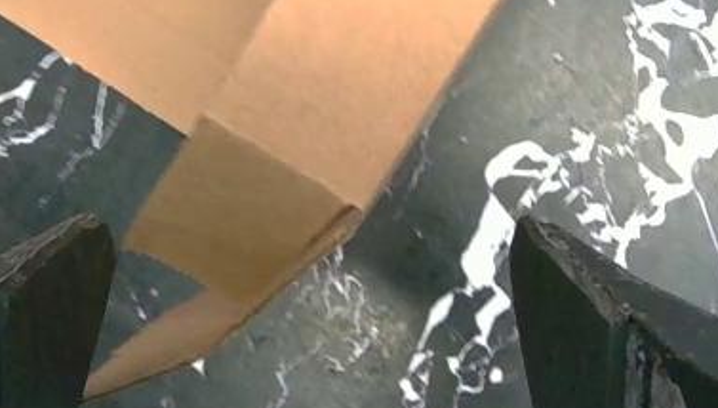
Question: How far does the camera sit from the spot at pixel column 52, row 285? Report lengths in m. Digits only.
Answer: 0.120

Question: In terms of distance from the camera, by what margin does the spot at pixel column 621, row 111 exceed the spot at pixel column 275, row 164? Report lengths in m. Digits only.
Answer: 0.128

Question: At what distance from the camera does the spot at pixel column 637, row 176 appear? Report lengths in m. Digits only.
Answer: 0.258

